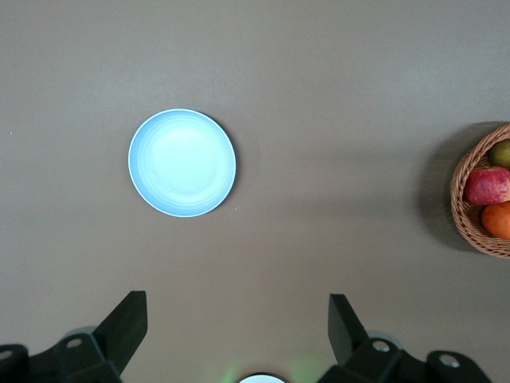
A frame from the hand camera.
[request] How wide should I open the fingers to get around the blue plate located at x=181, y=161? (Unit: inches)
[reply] Around 7.7in, I'd say.
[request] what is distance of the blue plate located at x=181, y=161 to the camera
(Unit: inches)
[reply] 22.8in or so.
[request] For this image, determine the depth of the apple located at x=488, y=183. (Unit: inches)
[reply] The camera is 19.6in from the apple located at x=488, y=183.
